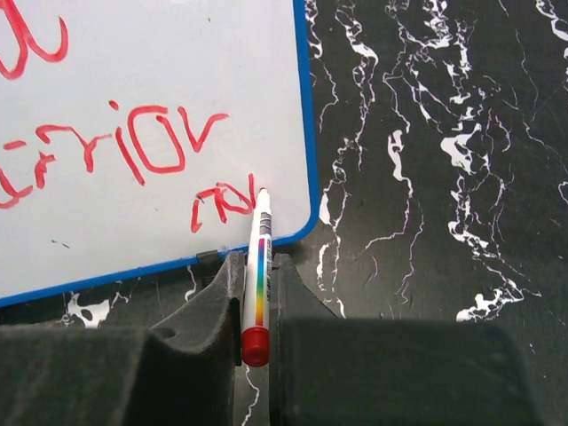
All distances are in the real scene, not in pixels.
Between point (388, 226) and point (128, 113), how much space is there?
191 mm

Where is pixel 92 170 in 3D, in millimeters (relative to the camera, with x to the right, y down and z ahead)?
(-102, -22, 204)

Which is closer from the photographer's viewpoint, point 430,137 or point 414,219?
point 414,219

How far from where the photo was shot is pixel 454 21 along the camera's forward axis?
0.410m

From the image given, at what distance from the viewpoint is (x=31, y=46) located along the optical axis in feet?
0.573

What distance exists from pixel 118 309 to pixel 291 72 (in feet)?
0.597

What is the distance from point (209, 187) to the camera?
223 mm

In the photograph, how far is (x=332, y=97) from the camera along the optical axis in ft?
1.141

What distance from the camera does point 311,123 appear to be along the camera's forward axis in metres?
0.219

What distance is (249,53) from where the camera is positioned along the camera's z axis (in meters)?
0.196

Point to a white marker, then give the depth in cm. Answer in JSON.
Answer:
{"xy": [262, 232], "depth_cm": 17.4}

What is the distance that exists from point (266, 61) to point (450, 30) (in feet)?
0.970

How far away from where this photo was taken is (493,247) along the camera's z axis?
28.2 cm

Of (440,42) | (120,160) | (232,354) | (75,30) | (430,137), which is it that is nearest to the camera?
(232,354)

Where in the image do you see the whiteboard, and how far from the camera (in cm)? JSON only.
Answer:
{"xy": [128, 53], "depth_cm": 18.4}

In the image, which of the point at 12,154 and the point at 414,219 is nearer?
the point at 12,154

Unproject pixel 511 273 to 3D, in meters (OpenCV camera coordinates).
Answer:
(0.162, 0.043, 0.272)

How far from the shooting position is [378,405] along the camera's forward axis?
1.16 inches

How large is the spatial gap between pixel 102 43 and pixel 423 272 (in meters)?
0.238
